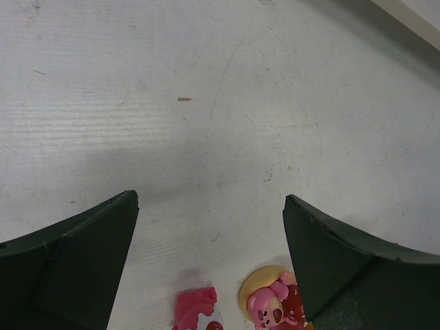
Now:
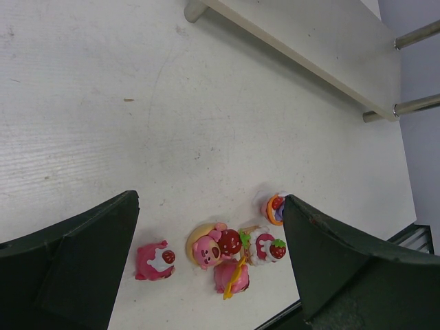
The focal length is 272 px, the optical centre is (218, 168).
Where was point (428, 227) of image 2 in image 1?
out of view
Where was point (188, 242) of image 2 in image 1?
[243, 290]
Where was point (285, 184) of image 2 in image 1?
[380, 217]
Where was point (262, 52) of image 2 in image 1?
[377, 30]
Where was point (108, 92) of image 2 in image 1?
[159, 88]
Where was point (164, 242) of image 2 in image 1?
[212, 290]
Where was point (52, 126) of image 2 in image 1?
[83, 134]
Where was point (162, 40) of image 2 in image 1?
[238, 12]
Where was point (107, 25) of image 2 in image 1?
out of view
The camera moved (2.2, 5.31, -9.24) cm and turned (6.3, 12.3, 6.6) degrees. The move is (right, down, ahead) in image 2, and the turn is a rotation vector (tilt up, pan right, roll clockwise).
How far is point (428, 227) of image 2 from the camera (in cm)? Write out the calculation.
In image 1: out of view, so can't triangulate
Depth ~ 74.5 cm
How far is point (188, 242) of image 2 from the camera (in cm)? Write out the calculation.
In image 1: (243, 290)
Lens distortion: small
Without the rotation = (243, 290) rotated by (-6.3, -12.3, -6.6) degrees = (201, 327)
Parallax in y = 327 - 242 = 85 px
Pixels from centre = 327 - 168 = 159 px
Depth = (focal length * move down - pixels from centre * move ahead) / parallax = (272 * 5.31 - 159 * (-9.24)) / 85 = (1444.32 - (-1469.16)) / 85 = 2913.48 / 85 = 34.3 cm
